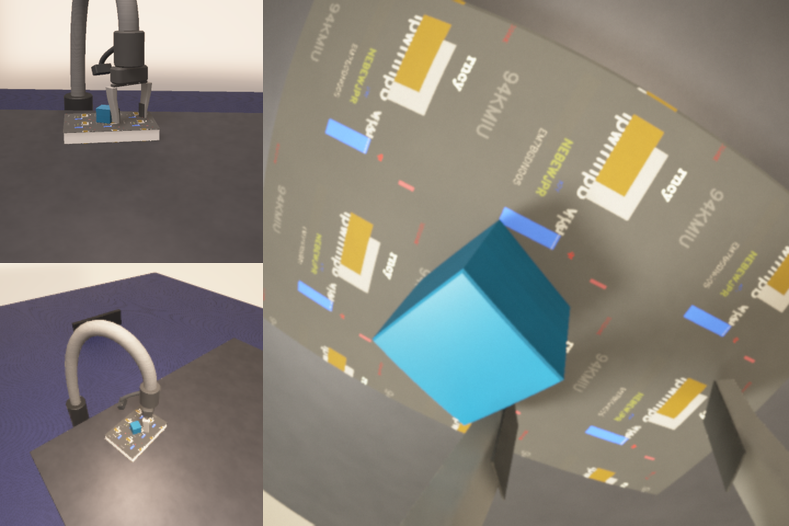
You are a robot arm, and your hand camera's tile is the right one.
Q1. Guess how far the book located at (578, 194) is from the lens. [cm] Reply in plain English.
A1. From the lens, the book located at (578, 194) is about 10.0 centimeters away.

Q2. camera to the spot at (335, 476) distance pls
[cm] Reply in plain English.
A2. The distance from the camera to the spot at (335, 476) is 25.7 centimeters.

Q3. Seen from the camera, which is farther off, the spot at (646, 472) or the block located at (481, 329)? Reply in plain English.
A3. Of the spot at (646, 472) and the block located at (481, 329), the camera is farther from the spot at (646, 472).

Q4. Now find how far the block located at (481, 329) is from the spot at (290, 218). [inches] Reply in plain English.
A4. The Euclidean distance from the spot at (290, 218) to the block located at (481, 329) measures 3.7 inches.

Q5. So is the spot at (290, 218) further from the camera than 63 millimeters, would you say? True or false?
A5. true

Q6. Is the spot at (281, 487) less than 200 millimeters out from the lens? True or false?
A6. false

